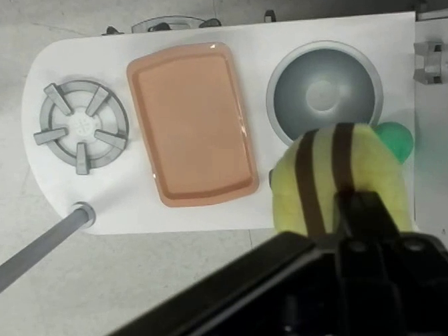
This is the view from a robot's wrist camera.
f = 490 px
[INFO] approx. length of the pink tray @ <193, 129>: 9 in
[INFO] the pink tray @ <193, 129> span across: 6 in
[INFO] 3D dist the sink @ <319, 69> to the sponge @ <329, 169>: 21 in
[INFO] estimated 3D distance, the grey post @ <3, 279> to the pink tray @ <193, 129>: 12 in
[INFO] the pink tray @ <193, 129> camera distance: 28 in
